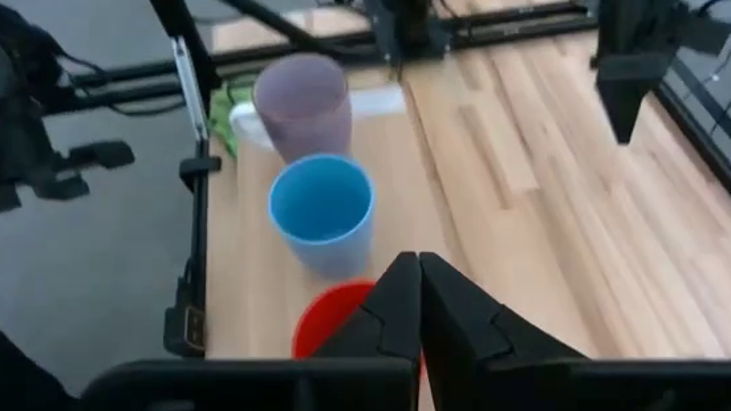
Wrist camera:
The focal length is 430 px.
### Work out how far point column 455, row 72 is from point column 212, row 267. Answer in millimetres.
About 501 millimetres

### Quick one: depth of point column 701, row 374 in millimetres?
About 35 millimetres

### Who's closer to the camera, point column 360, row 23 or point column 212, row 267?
Point column 212, row 267

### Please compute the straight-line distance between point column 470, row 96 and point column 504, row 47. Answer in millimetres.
About 145 millimetres

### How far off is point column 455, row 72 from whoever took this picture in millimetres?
About 736 millimetres

